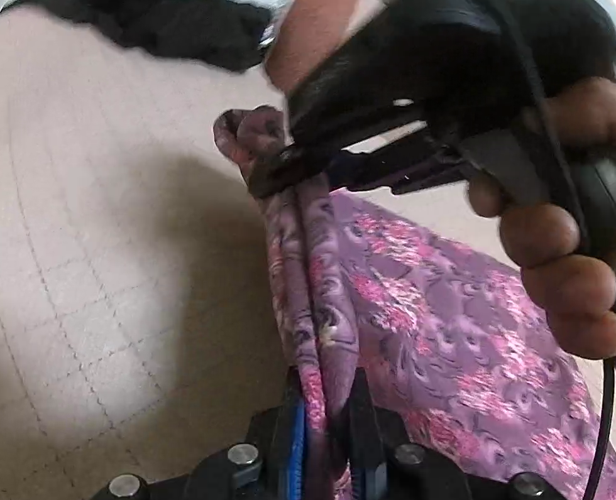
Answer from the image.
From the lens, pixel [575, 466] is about 8.7 inches away.
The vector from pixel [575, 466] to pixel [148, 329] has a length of 13.1 inches.
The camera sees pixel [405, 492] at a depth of 2.6 inches.
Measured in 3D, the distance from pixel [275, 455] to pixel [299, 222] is 4.1 inches.
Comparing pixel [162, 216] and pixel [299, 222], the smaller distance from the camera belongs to pixel [299, 222].
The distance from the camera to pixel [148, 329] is 7.8 inches.
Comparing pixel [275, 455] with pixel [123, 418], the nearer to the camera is pixel [275, 455].
